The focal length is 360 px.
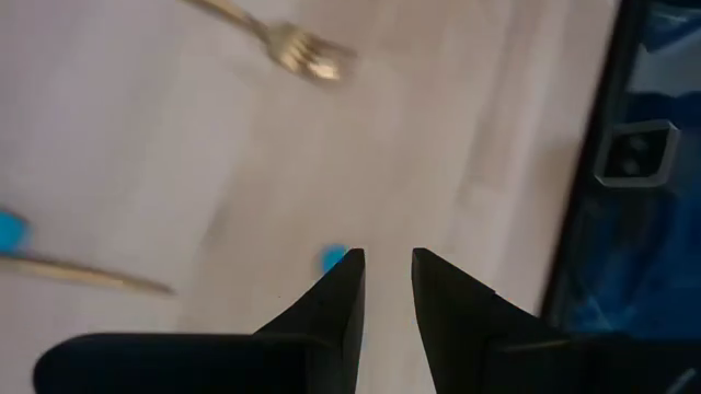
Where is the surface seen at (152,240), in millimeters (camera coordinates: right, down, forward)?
(-105, 21, 185)

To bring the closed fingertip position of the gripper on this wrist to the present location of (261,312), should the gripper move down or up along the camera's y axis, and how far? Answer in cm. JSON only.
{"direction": "down", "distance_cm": 4.5}

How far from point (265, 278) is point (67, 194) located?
107 mm

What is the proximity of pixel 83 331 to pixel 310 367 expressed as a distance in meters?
0.197

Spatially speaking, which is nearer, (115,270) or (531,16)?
(115,270)

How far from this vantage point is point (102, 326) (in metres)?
0.177

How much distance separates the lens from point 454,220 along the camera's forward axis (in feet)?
0.794

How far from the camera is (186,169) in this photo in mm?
190

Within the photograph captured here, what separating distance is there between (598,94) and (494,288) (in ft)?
0.598

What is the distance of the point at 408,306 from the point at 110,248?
0.569 ft

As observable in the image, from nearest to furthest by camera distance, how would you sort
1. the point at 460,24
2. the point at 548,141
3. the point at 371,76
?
the point at 371,76 < the point at 460,24 < the point at 548,141

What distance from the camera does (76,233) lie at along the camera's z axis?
174mm

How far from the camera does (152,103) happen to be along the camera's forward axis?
185 mm

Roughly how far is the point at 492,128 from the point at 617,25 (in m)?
0.159

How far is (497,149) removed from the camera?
25.4 centimetres

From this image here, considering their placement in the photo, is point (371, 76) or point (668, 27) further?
point (668, 27)

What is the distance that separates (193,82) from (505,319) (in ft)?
0.630

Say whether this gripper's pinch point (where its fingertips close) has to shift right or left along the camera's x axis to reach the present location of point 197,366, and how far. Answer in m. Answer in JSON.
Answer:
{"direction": "left", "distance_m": 0.026}

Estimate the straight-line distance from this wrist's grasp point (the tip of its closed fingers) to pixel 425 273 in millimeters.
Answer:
24

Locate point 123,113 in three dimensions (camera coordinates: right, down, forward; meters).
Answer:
(-0.119, -0.045, 0.181)

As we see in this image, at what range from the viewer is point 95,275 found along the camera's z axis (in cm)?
17.6

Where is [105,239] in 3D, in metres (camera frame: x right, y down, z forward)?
(-0.126, 0.020, 0.178)

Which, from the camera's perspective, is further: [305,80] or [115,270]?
[305,80]

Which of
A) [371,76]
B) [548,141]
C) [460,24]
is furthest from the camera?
[548,141]

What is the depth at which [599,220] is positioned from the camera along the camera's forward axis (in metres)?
0.266

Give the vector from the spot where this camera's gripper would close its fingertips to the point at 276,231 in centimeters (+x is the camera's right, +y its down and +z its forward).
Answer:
(-5.5, -0.1, 9.5)

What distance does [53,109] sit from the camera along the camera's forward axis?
0.172m
